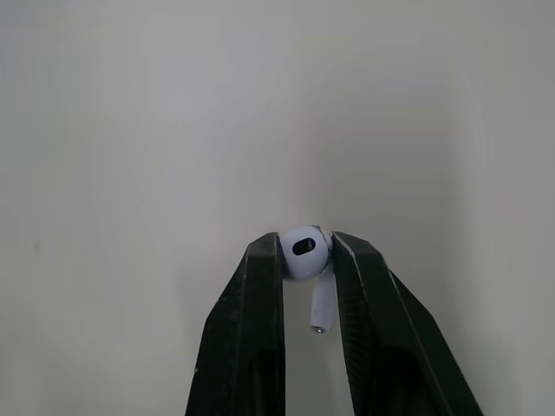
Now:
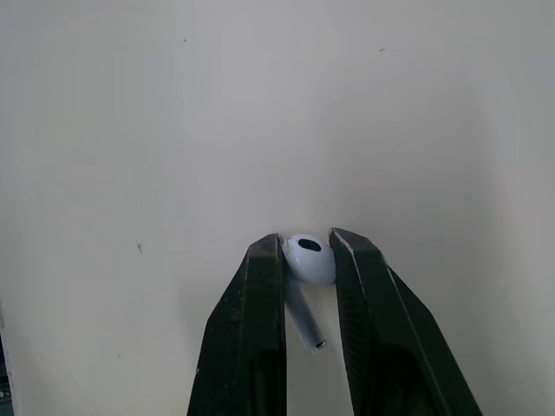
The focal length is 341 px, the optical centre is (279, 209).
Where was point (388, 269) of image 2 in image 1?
on the gripper
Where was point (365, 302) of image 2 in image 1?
on the gripper
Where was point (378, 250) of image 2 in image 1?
on the gripper
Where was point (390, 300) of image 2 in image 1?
on the gripper
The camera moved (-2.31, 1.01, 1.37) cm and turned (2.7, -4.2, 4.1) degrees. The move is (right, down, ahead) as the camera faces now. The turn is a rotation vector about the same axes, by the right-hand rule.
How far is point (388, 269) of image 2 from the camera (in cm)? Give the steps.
Same point in image 1: it moves with the camera, so can't triangulate
Depth by eye ≈ 7.5 cm
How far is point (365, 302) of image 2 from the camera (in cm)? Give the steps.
Same point in image 1: it moves with the camera, so can't triangulate
Depth by eye ≈ 6.7 cm
